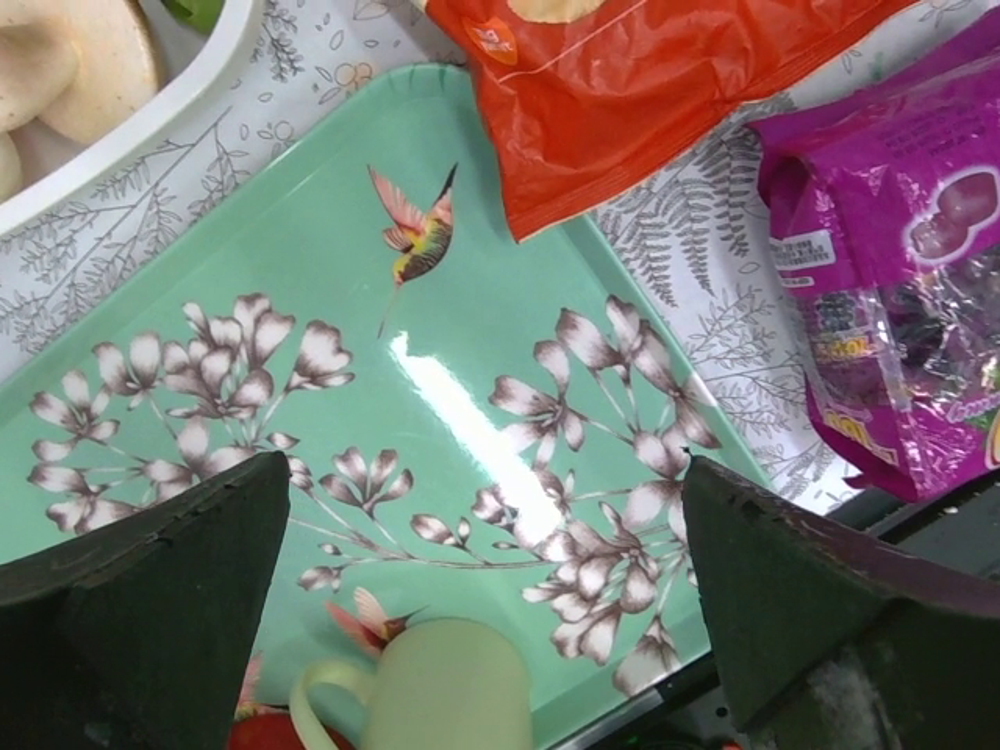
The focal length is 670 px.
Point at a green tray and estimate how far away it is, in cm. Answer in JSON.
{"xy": [489, 488], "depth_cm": 33.0}
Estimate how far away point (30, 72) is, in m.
0.235
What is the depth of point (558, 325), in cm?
31.2
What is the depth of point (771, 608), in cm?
10.0
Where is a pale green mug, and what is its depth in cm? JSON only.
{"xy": [444, 694], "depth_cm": 30.0}
